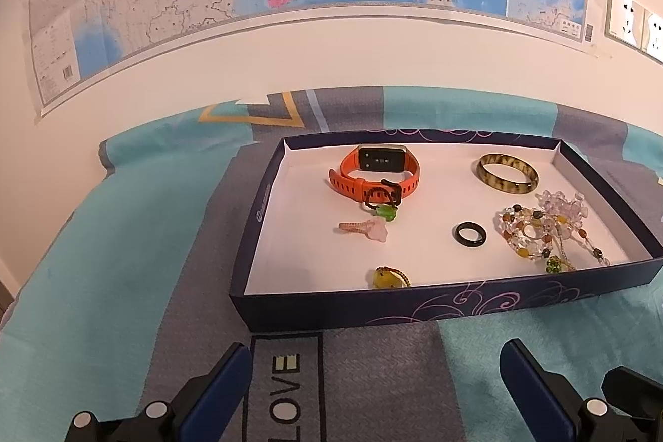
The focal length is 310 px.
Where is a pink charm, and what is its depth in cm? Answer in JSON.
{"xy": [367, 229], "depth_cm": 20.9}
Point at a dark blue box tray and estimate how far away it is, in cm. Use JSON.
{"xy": [453, 303], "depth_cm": 15.4}
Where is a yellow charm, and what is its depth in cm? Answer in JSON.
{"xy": [390, 279], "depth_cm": 17.3}
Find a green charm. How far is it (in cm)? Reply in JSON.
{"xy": [386, 211], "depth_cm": 21.8}
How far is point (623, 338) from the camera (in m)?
0.15
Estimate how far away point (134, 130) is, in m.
0.32
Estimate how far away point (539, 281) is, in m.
0.15
